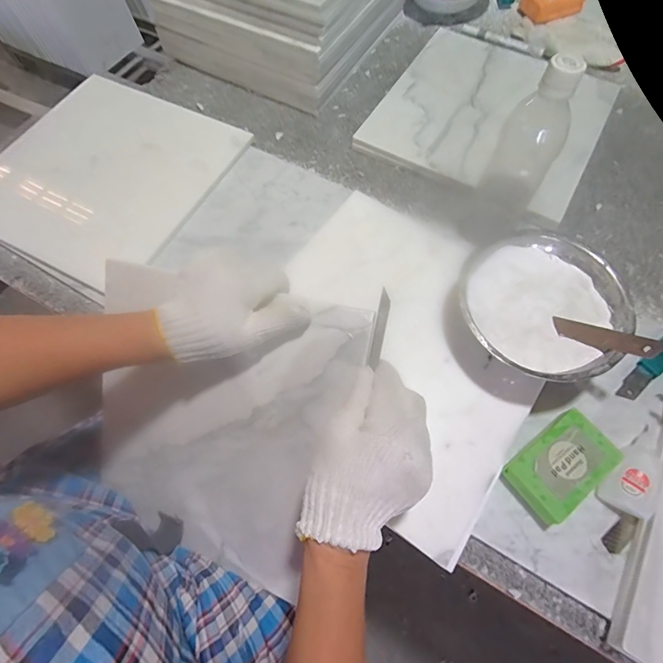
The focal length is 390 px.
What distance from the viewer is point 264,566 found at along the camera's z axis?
402 mm

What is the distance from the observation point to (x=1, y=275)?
500mm

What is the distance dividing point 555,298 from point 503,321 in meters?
0.065

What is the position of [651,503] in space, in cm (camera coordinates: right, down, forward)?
(29.0, 15.6, 35.6)

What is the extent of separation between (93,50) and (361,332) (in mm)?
2034

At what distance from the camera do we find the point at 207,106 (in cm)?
62.0

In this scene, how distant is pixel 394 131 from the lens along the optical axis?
0.561m

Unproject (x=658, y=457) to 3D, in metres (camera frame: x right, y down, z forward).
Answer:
(0.315, 0.121, 0.378)

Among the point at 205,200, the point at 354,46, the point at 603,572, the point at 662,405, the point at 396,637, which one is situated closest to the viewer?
the point at 603,572

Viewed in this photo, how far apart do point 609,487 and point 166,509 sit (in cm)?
45.4

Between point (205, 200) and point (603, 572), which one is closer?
point (603, 572)

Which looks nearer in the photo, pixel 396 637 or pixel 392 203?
pixel 392 203

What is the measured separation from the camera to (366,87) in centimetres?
63.4

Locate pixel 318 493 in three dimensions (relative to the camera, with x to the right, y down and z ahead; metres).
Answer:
(-0.009, 0.113, 0.272)

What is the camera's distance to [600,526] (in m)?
0.365

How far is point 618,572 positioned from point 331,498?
11.32 inches

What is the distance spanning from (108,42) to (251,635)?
212.3cm

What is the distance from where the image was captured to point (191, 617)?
369 millimetres

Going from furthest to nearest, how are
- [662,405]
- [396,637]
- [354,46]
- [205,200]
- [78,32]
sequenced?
[78,32]
[396,637]
[354,46]
[205,200]
[662,405]

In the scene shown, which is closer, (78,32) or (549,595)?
(549,595)

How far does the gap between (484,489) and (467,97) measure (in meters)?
0.552

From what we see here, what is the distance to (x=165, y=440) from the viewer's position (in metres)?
0.424

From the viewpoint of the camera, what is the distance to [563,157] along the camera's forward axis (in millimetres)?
532
